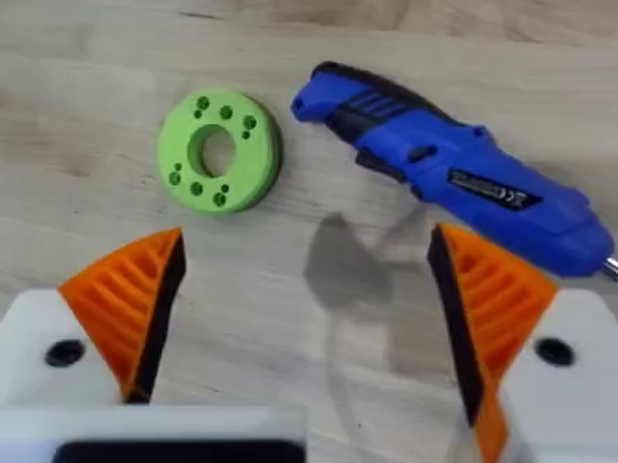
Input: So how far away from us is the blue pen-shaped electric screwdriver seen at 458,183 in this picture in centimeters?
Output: Roughly 28.8 cm
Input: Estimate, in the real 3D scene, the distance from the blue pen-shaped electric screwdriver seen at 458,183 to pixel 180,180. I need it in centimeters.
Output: Roughly 19.1 cm
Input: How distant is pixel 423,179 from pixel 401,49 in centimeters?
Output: Roughly 10.0 cm
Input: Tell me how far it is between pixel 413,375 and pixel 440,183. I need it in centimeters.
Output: Roughly 13.4 cm
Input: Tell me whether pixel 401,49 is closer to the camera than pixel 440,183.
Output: Nope
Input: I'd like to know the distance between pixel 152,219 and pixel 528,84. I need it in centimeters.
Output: Roughly 28.0 cm
